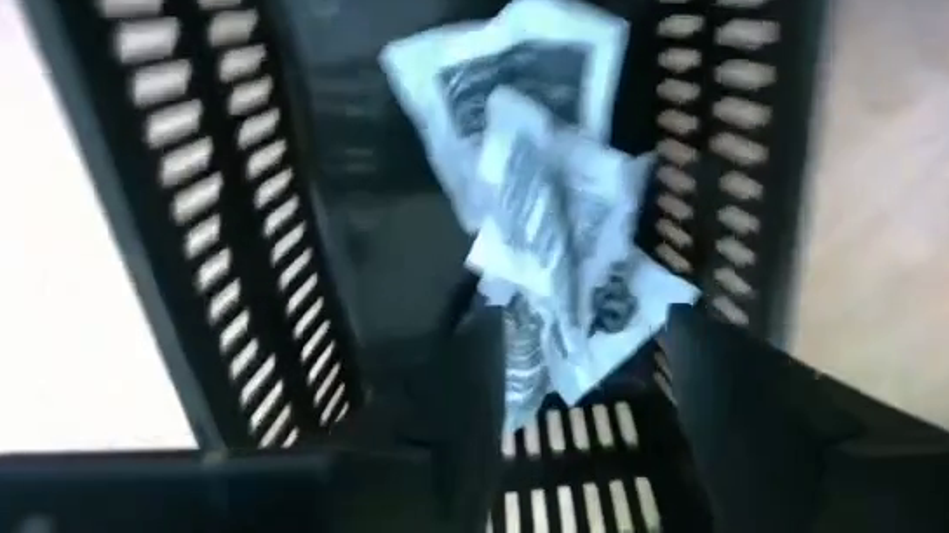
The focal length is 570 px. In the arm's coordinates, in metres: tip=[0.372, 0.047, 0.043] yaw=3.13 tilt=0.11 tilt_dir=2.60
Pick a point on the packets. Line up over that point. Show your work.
Packets: at (535, 192)
Where the gripper would land: (569, 282)
Gap right in the image ≈ -0.007 m
Gap up in the image ≈ 0.020 m
Image right, in the arm's axes = (cos(yaw), sin(yaw)) = (cos(3.13), sin(3.13)) = (-1.000, 0.012)
Image up, in the arm's axes = (-sin(yaw), cos(yaw)) = (-0.012, -1.000)
Move = gap right × image right + gap up × image up = -0.007 × (-1.000, 0.012) + 0.020 × (-0.012, -1.000) = (0.007, -0.020) m
Goal = tip + move = (0.372, 0.047) + (0.007, -0.020) = (0.379, 0.027) m
Distance to move = √(0.007² + (-0.020)²) = 0.021 m
Lined up before the move (within 0.02 m)? 0.021 ≥ 0.02, so no
